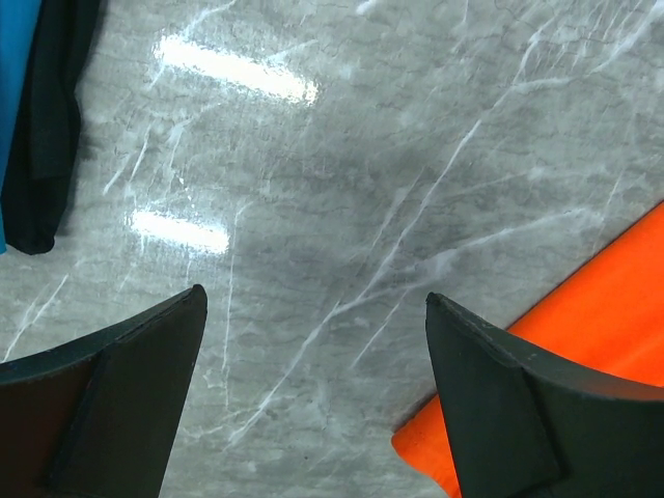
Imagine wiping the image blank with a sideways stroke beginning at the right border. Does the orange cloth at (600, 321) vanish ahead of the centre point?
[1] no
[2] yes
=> 2
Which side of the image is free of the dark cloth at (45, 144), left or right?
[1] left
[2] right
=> 2
